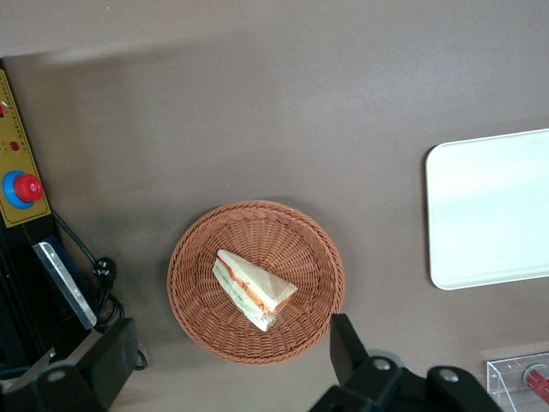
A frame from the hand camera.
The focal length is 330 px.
Report the depth value at point [165, 56]. In centimeters, please. No need to be exact. Answer in JSON.
Answer:
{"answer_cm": 52}
Estimate the distance between the camera and point [448, 143]. In centimeters, please. No need to be exact. Answer in JSON.
Answer:
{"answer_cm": 55}
What distance is point [446, 142] from the camera at? In centimeters, please. No need to be exact. Answer in JSON.
Answer:
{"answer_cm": 56}
How far do you reckon point [304, 383] is from point [446, 142]? In centimeters, please. No need to be exact. Answer in JSON.
Answer:
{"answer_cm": 52}
Range to point [304, 383]? In centimeters, please. No need to be exact. Answer in JSON.
Answer:
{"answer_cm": 65}
Quick sanity check: point [485, 35] more than 20 cm out from the camera? Answer in JSON.
Answer:
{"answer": true}
What is the depth value of point [532, 152]? In centimeters, please. No need to be exact. Answer in JSON.
Answer:
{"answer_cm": 56}
Quick one: depth of point [86, 239]? In centimeters, please. No need to be exact. Answer in JSON.
Answer:
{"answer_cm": 58}
